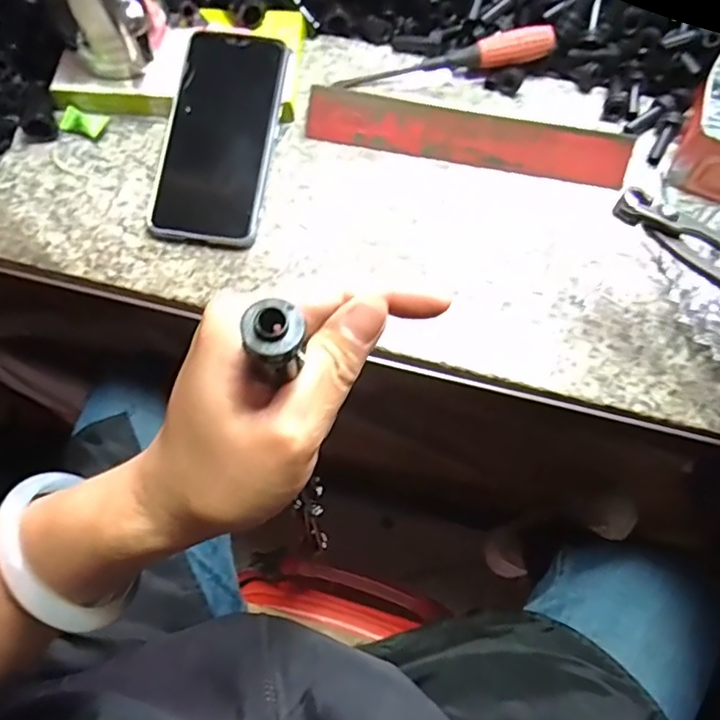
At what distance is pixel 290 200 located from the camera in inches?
16.25

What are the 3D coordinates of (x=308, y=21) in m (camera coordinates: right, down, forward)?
(-0.042, -0.272, 0.465)

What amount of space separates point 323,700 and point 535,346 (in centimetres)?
24.6

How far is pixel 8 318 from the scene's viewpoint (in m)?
0.754

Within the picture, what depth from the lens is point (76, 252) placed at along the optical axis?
397 mm

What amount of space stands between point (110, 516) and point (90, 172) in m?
0.310

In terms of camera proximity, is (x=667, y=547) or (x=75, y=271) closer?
(x=75, y=271)

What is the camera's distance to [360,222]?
16.13 inches

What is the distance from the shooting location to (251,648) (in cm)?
37.6

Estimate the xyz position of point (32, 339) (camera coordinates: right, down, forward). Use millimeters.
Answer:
(-444, -28, 784)

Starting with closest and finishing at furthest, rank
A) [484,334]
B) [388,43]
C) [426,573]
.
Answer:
[484,334] → [388,43] → [426,573]

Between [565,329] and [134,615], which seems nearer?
[565,329]

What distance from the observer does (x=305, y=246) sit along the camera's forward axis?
0.401m

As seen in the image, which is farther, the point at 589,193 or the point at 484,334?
the point at 589,193

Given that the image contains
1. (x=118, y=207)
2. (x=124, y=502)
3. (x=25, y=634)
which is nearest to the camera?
(x=124, y=502)

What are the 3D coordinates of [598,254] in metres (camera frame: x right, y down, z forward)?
(0.163, -0.072, 0.395)

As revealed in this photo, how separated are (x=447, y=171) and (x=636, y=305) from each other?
6.38 inches

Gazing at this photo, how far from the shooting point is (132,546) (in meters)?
0.205

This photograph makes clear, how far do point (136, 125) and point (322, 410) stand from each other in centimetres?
35.6

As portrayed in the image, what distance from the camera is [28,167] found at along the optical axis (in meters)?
0.424

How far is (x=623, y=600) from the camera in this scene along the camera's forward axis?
0.451 m

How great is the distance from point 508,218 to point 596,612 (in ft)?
1.007

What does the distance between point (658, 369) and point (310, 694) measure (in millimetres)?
291
